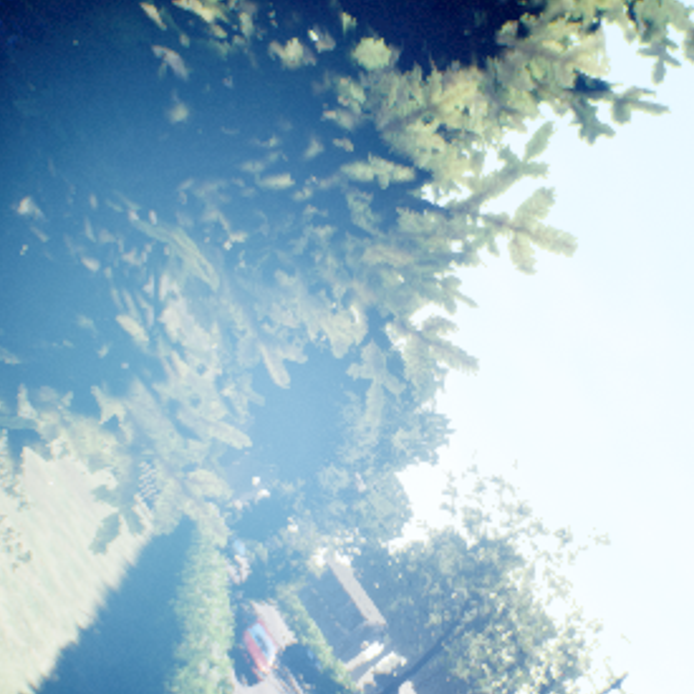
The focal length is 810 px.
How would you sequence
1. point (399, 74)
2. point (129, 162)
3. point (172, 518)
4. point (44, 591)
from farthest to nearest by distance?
point (44, 591), point (399, 74), point (172, 518), point (129, 162)

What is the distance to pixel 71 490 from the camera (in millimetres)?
22353

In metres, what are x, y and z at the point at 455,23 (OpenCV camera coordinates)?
(1.19, -3.39, 9.10)

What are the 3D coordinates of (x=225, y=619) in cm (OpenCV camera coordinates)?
(-275, 630, 1800)

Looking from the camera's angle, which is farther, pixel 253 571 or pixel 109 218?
pixel 253 571

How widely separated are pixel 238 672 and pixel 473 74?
84.0ft

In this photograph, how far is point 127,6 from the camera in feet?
19.4

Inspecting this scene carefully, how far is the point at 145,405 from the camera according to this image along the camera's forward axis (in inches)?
344

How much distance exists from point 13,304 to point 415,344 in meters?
4.29

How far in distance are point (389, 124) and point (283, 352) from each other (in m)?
2.70

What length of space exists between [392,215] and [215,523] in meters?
4.02

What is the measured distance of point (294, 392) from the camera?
7694 cm

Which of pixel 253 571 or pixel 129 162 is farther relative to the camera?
pixel 253 571

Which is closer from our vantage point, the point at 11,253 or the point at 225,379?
the point at 225,379

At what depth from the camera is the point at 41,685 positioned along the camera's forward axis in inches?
438

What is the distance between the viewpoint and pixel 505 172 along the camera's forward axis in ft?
24.2

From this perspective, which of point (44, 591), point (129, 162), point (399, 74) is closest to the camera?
point (129, 162)

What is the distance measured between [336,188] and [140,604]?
55.3ft

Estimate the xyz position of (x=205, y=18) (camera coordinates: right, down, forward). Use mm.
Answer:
(-1202, -2784, 7516)

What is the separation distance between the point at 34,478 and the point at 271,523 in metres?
32.8

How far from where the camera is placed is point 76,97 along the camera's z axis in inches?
268

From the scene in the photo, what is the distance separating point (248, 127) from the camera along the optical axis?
7736mm

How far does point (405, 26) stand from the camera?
32.5 feet
